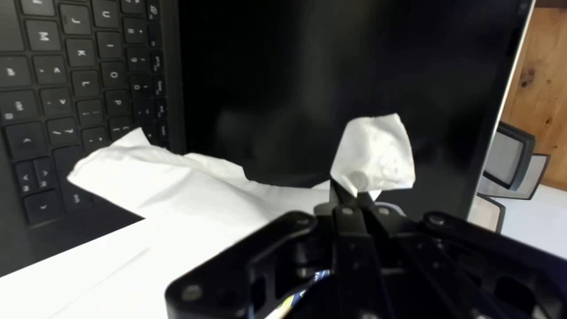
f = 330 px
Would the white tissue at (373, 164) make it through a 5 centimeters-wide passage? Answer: yes
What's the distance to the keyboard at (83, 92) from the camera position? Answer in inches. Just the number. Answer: 8.2
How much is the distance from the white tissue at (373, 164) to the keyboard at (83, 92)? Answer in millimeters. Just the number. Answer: 185
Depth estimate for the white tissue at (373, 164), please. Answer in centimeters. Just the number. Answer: 15.2
